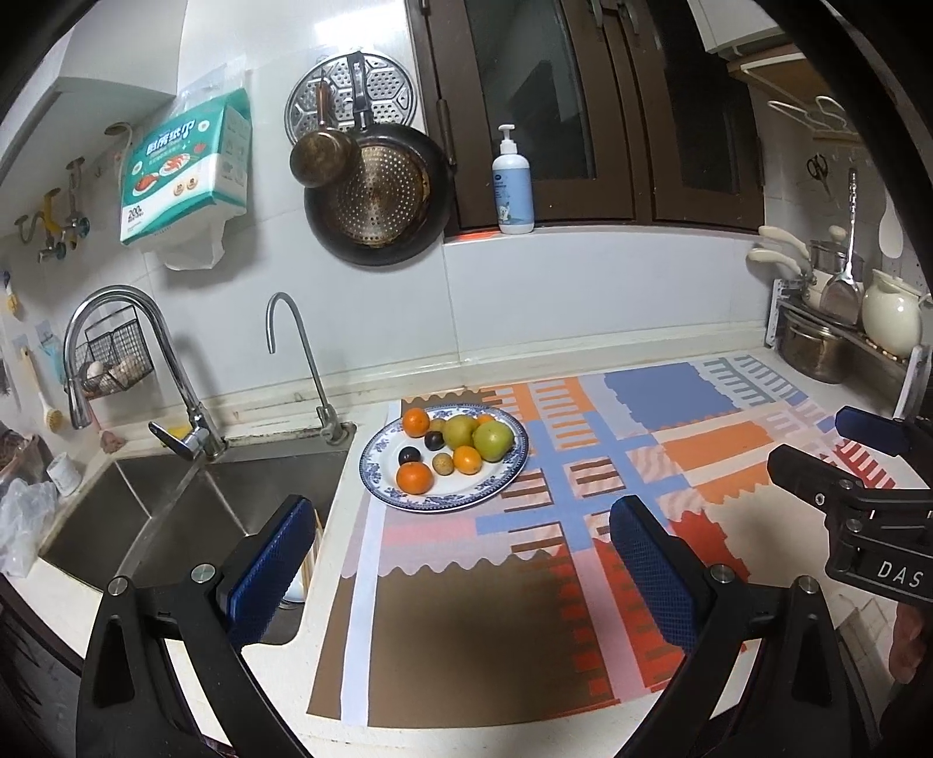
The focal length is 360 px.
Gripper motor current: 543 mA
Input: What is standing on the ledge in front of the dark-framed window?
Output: A pump bottle
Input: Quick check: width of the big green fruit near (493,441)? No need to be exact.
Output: About 2 in.
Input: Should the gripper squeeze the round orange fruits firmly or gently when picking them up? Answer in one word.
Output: Gently
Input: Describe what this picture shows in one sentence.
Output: A kitchen counter with a plate of mixed fruit on a colourful patterned mat, next to a metal sink, with pans and a pack of paper towels hanging on the wall behind.
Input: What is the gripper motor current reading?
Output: 543 mA
